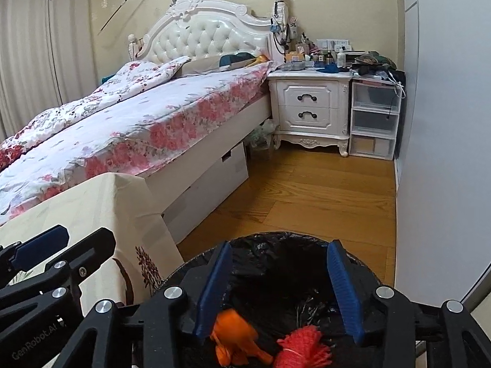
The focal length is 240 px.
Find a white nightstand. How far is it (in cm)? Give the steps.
Position in the image: (309, 101)
Endpoints: (271, 110), (348, 114)
Size in the image = sqrt((348 - 271)**2 + (114 - 110)**2) = 77 px
Real size ~ 50.7 cm
Depth = focal length * real size / size in the image = 240 * 50.7 / 77 = 158.0 cm
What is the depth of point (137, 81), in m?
1.588
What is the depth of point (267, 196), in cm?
132.8
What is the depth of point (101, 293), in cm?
16.1
